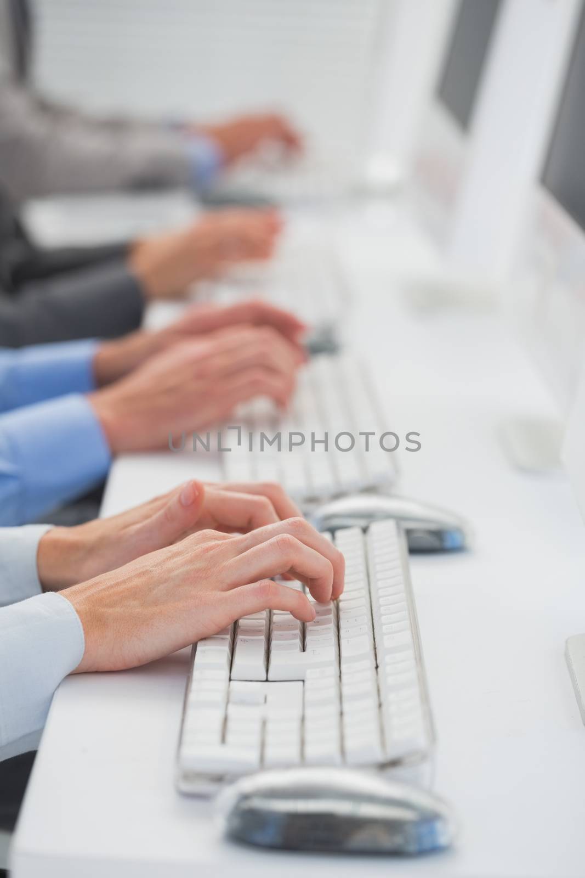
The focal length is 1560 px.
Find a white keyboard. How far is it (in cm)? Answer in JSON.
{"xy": [314, 679], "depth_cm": 90.6}
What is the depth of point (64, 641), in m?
0.93
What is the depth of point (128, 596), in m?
0.95
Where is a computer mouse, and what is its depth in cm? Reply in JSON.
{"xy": [334, 813], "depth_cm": 81.4}
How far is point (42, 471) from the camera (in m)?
1.20
